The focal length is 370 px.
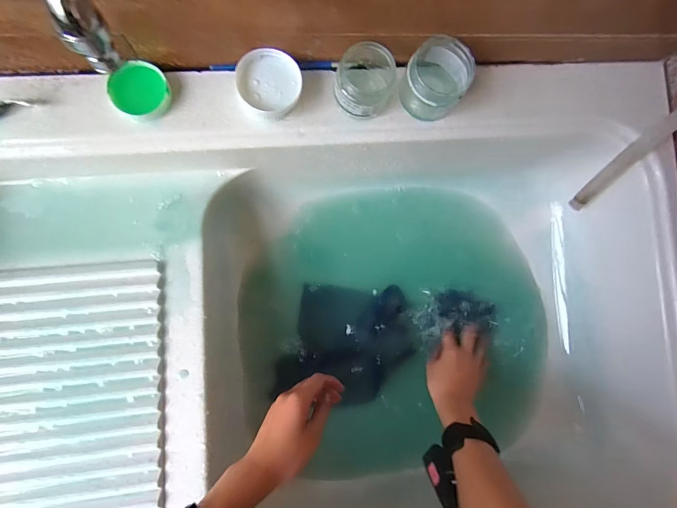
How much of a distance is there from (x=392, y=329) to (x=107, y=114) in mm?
452

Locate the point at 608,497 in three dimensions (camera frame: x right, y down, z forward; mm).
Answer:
(349, 314, 483)

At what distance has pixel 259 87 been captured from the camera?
377 millimetres

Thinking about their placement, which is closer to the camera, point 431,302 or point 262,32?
point 262,32

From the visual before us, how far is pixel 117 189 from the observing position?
0.455 m

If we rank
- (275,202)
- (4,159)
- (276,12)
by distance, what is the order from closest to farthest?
(276,12), (4,159), (275,202)

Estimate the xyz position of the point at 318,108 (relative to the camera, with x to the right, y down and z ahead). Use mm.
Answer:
(-22, -157, 404)

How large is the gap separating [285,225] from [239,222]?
0.065 metres

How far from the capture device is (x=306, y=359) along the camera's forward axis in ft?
1.769

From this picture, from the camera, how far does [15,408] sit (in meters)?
0.395

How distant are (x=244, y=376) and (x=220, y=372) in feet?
0.226

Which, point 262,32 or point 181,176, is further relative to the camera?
point 181,176

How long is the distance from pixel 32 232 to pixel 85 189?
77 mm

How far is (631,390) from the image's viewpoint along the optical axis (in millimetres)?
485

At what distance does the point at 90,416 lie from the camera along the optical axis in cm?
40.2

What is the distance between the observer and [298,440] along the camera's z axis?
1.223 feet

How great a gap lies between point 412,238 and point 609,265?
0.867ft

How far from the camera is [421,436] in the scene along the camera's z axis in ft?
1.770

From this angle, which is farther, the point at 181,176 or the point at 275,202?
the point at 275,202

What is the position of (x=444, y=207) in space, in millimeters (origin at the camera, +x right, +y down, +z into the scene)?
(164, -71, 578)

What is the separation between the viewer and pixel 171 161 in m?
0.457

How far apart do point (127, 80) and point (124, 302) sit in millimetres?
238

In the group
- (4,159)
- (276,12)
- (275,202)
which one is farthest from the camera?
(275,202)
